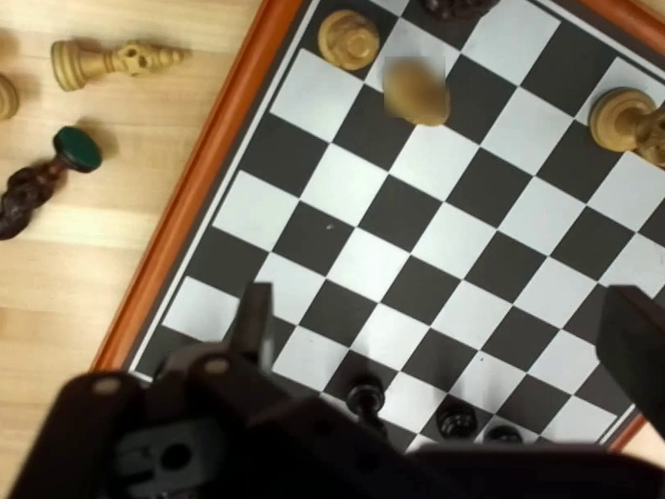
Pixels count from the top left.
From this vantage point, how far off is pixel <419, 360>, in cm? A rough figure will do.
41cm
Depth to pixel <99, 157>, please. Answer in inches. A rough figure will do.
14in
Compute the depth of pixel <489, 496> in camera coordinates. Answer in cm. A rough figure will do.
8cm
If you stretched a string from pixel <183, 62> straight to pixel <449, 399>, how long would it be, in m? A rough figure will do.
0.28m
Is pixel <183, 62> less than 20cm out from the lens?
No
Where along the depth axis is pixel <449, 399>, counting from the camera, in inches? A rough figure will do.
17in
